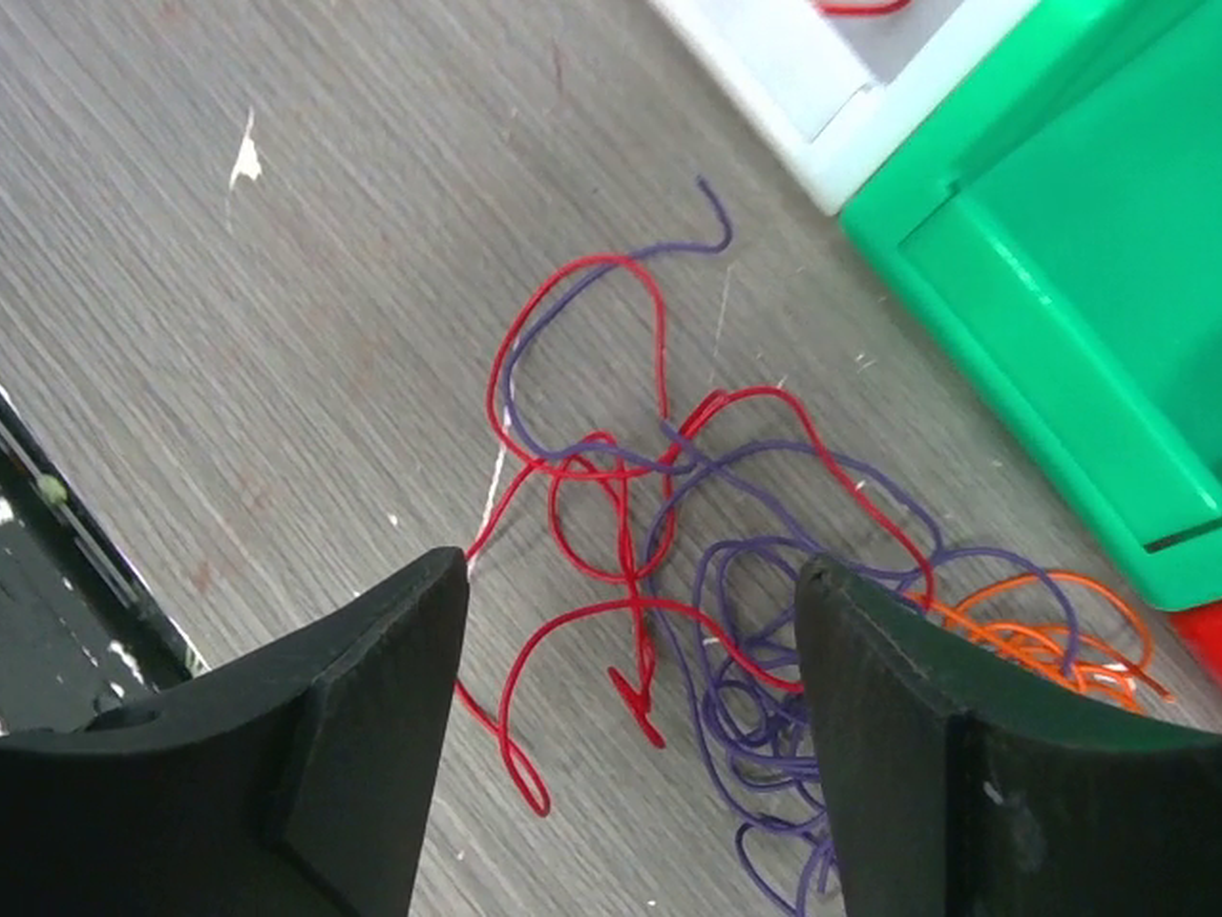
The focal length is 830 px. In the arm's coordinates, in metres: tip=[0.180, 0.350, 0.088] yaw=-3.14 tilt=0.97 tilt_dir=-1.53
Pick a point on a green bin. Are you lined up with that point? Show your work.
Green bin: pixel (1154, 220)
Where the gripper would land, going straight down: (645, 563)
Gap right in the picture ≈ 0.138 m
Gap up in the picture ≈ 0.090 m
Picture right, in the arm's axes = (cos(yaw), sin(yaw)) = (cos(-3.14), sin(-3.14)) = (-1.000, -0.002)
Picture up, in the arm's axes = (-sin(yaw), cos(yaw)) = (0.002, -1.000)
Move = gap right × picture right + gap up × picture up = 0.138 × (-1.000, -0.002) + 0.090 × (0.002, -1.000) = (-0.138, -0.090) m
Goal = tip + move = (0.180, 0.350) + (-0.138, -0.090) = (0.042, 0.260) m
Distance to move = √((-0.138)² + (-0.090)²) = 0.165 m
Lined up (within 0.02 m)? 0.165 ≥ 0.02, so no
